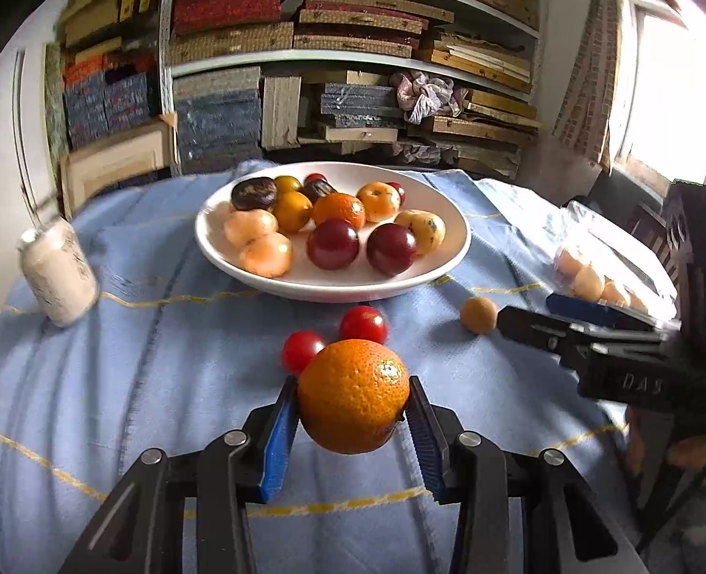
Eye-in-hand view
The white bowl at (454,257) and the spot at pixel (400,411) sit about fourteen centimetres from each other.
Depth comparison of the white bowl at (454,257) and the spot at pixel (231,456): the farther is the white bowl at (454,257).
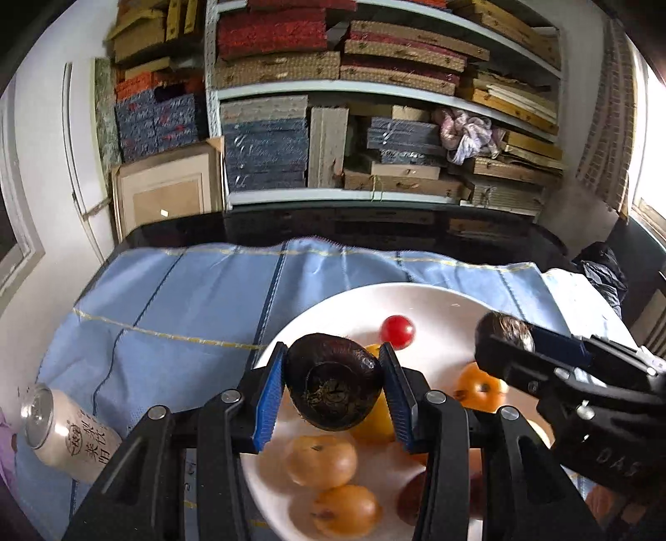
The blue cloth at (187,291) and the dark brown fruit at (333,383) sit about twenty-six centimetres from each other.
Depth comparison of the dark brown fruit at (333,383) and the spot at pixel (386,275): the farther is the spot at pixel (386,275).
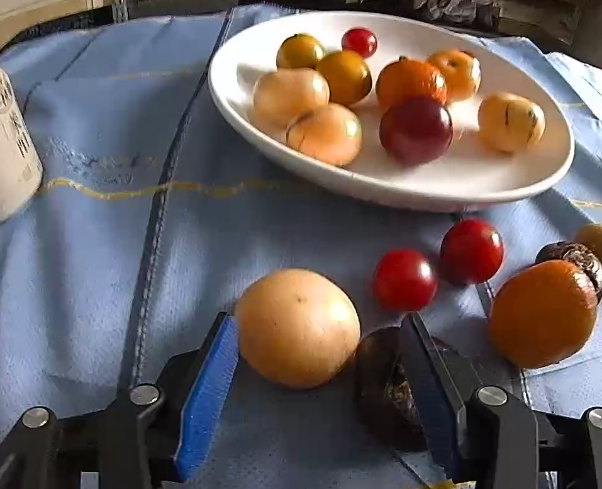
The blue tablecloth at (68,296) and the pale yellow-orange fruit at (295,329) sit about eleven centimetres from each other.
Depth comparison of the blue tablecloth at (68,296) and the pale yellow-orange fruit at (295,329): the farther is the blue tablecloth.
